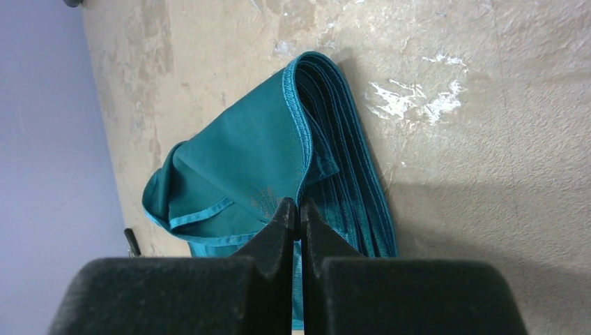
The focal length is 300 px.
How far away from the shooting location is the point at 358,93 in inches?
5.56

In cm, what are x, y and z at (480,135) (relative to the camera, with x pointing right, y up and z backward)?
(6.4, 1.3, -10.7)

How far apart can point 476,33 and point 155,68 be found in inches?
12.43

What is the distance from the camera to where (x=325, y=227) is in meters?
0.103

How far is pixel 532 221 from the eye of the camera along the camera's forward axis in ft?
0.330

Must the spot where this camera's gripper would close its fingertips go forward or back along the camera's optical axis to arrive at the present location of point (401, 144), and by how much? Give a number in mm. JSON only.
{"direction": "back", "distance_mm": 19}

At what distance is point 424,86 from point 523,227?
6.2cm

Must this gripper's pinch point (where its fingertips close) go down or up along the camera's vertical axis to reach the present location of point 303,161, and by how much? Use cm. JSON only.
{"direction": "up", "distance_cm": 2.1}

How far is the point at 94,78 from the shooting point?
562 millimetres

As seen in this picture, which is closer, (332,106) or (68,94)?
(332,106)

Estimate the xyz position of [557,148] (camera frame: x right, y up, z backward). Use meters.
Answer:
(0.079, 0.008, -0.092)

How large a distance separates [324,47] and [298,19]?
0.024 m

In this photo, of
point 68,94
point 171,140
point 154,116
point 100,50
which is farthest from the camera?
point 68,94

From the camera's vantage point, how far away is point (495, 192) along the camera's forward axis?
107 mm

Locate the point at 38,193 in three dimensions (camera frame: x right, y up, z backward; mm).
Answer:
(-487, -39, -554)

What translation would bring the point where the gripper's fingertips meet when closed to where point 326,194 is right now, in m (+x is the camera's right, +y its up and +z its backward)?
(0.014, 0.004, 0.000)

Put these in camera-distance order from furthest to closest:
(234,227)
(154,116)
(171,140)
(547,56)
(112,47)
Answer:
(112,47) → (154,116) → (171,140) → (234,227) → (547,56)

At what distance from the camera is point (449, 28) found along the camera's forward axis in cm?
10.7

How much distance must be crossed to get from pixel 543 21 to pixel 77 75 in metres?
0.714

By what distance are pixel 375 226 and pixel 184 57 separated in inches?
8.89

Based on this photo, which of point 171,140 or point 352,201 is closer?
point 352,201

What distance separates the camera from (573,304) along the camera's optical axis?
0.316 ft

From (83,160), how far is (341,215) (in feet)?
2.082

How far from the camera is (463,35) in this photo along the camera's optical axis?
0.344 feet

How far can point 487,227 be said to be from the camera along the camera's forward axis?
0.111 m

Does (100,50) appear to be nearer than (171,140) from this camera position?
No

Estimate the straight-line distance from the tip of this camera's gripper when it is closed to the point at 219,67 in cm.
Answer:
13.5
